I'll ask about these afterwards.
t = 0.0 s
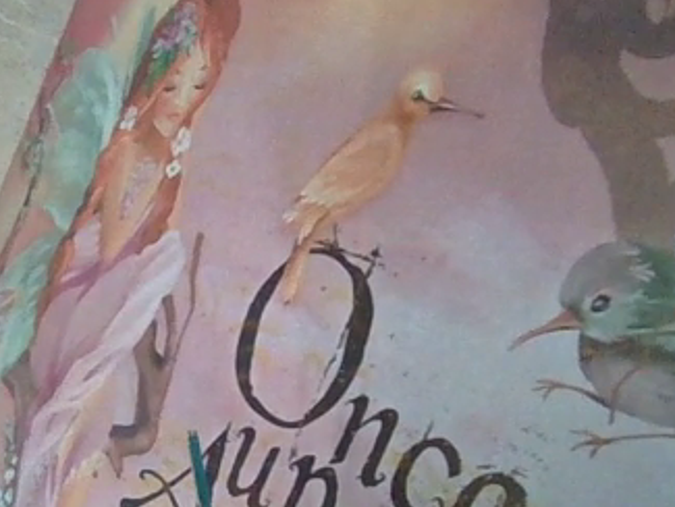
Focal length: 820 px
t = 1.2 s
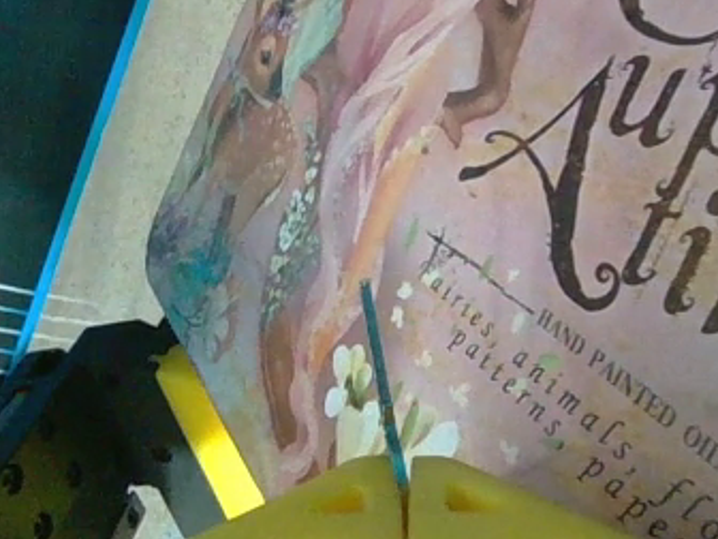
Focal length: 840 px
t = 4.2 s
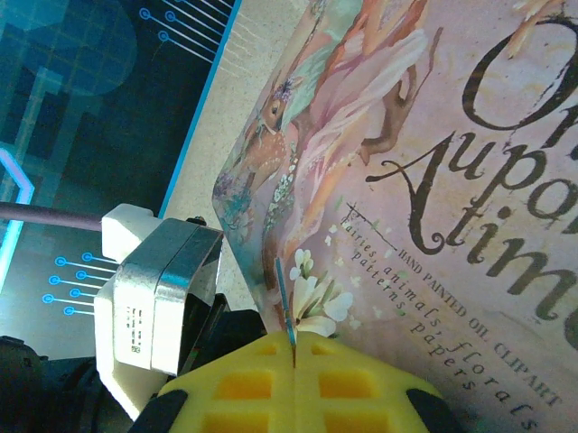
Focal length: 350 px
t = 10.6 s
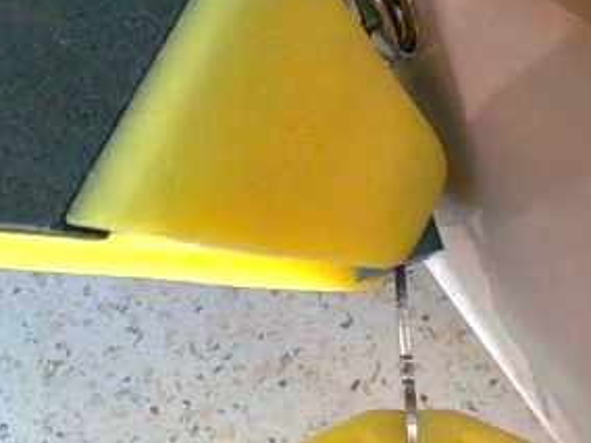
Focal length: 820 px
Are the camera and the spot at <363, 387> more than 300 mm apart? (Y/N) N.
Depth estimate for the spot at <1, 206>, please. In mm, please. 74 mm.
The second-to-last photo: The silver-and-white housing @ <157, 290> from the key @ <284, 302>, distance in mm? 44 mm.
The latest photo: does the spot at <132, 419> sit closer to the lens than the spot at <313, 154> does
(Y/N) N.
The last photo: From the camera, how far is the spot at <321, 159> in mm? 84 mm.
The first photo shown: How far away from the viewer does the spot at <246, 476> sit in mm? 115 mm.
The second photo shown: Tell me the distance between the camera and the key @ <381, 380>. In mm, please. 132 mm.
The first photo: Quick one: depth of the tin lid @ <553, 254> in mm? 93 mm.
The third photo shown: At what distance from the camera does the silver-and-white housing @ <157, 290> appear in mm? 106 mm.
